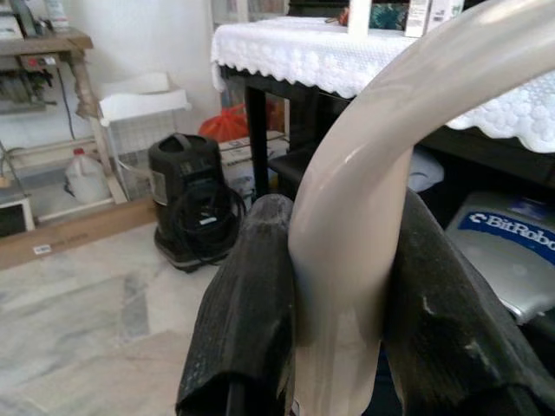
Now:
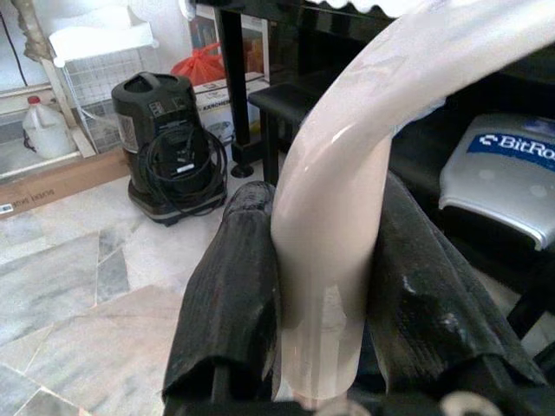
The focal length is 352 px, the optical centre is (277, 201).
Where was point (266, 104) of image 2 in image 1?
[283, 170]
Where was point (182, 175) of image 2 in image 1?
[204, 227]
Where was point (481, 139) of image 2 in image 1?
[472, 216]
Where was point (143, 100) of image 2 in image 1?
[175, 160]
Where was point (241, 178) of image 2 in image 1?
hidden
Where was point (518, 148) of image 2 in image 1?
[503, 228]
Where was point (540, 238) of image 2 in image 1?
[520, 314]
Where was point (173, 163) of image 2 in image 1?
[198, 216]
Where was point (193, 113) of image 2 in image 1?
[218, 171]
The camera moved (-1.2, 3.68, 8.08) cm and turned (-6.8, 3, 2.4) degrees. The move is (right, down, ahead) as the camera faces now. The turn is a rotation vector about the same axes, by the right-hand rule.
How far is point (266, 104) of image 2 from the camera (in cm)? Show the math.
In image 1: (283, 170)
Lens distortion: small
With the camera's turn undone = (283, 170) rotated by (6.8, -3, -2.4) degrees = (262, 127)
Shift in y = 127 − 104 = 23 px
Pixels from centre = 127 − 201 = -74 px
Depth = (focal length × move down − pixels from centre × move ahead) ÷ shift = (352 × 3.68 − (-74) × 8.08) ÷ 23 = (1295.36 − (-597.92)) ÷ 23 = 1893.28 ÷ 23 = 82.3 cm
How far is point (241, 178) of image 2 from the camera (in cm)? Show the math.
In image 1: hidden, so can't triangulate
Depth ≈ 131.4 cm
